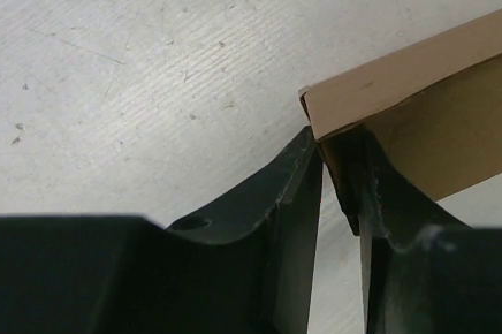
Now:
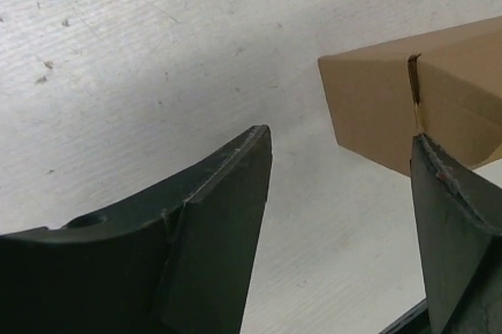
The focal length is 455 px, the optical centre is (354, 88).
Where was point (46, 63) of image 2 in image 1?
[17, 125]
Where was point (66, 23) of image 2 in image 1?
[25, 87]
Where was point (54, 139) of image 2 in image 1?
[36, 191]
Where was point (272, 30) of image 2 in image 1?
[215, 50]
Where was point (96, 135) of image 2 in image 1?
[70, 181]
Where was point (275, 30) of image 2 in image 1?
[219, 49]
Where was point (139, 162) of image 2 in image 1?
[113, 201]
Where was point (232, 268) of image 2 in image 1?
on the gripper
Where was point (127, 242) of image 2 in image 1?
on the gripper
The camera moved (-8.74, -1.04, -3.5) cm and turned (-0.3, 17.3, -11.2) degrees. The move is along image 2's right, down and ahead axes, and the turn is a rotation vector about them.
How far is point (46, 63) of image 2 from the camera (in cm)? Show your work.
Same point in image 1: (17, 125)
Lens distortion: too large to triangulate
Depth ≈ 19.3 cm
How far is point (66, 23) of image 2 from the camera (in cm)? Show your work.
Same point in image 1: (25, 87)
Lens distortion: too large to triangulate
Depth ≈ 19.5 cm
